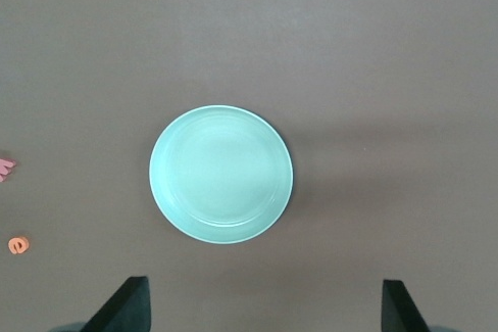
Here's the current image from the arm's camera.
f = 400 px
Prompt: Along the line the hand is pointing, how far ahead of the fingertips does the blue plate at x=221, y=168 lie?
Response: 15.8 inches or so.

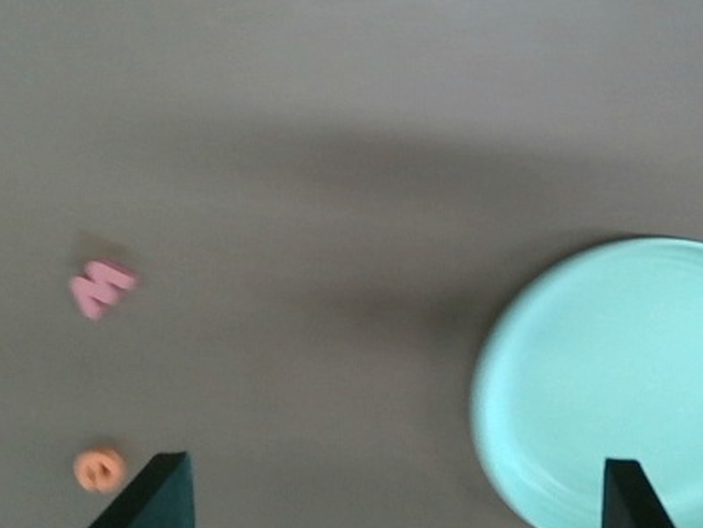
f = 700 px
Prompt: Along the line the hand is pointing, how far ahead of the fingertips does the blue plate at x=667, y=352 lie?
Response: 9.5 inches or so.

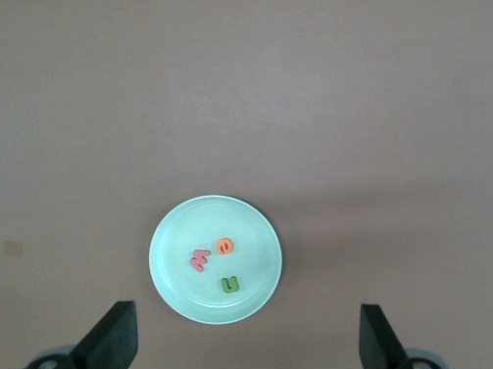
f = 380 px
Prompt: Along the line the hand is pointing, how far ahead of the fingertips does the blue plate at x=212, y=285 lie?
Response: 16.1 inches or so.

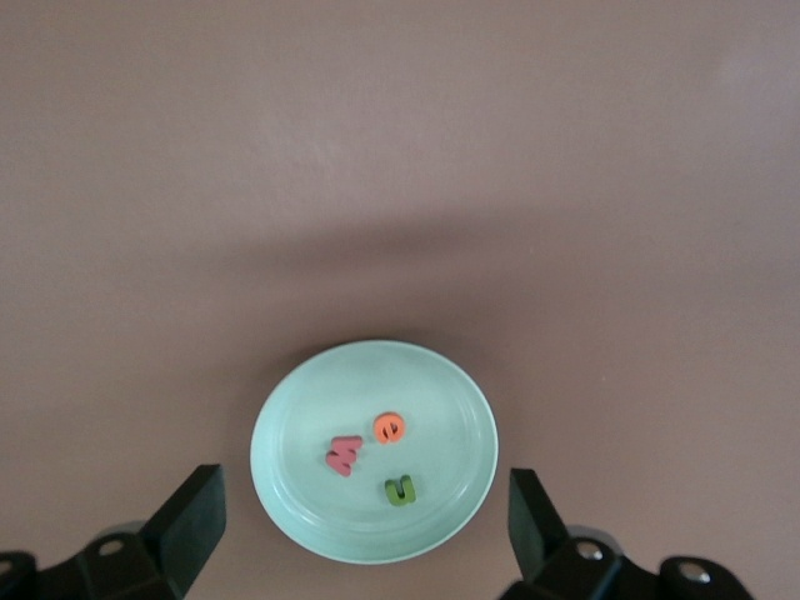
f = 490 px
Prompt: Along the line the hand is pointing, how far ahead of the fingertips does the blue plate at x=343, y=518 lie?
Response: 9.3 inches or so.

